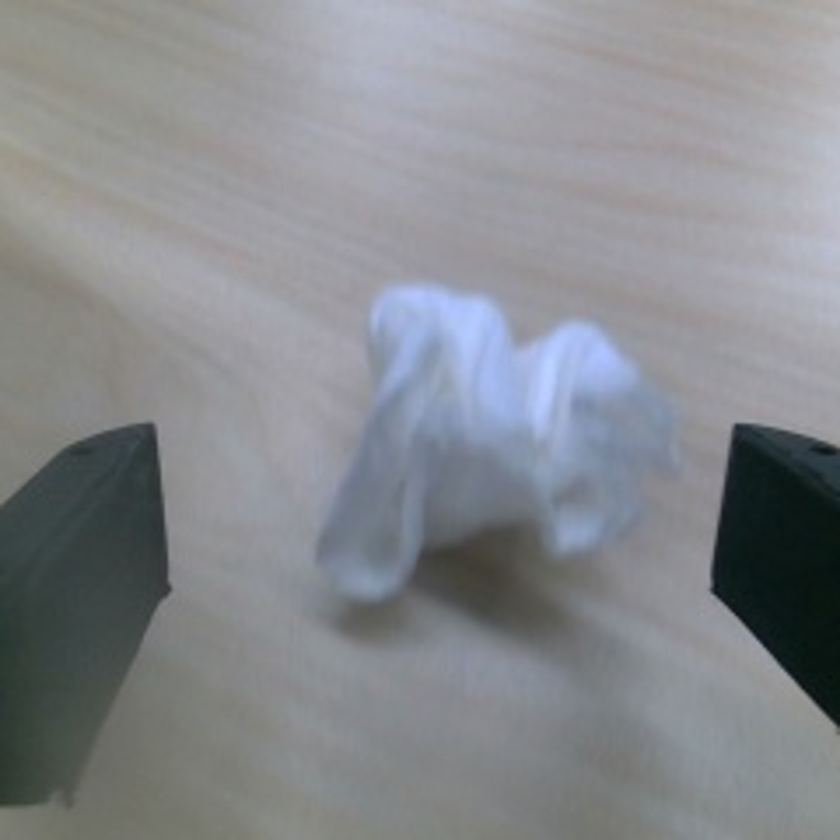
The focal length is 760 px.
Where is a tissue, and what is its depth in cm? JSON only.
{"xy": [491, 435], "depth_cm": 12.1}
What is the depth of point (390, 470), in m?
0.123
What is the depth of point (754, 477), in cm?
8.8
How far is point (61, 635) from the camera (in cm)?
6.9
